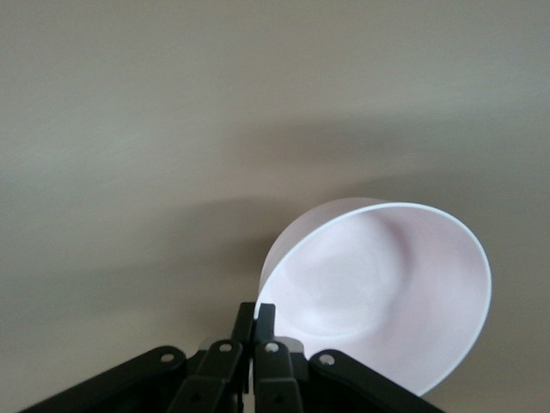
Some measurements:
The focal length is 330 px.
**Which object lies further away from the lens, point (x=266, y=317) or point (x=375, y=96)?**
Point (x=375, y=96)

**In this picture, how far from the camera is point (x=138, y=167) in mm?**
246 millimeters

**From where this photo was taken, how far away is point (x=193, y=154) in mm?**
249 millimeters

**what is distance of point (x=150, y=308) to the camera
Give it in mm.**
266 millimeters

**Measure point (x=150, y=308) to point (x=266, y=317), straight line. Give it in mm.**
156 millimeters

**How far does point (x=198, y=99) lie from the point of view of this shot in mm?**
242 millimeters

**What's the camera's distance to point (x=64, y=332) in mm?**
262 millimeters

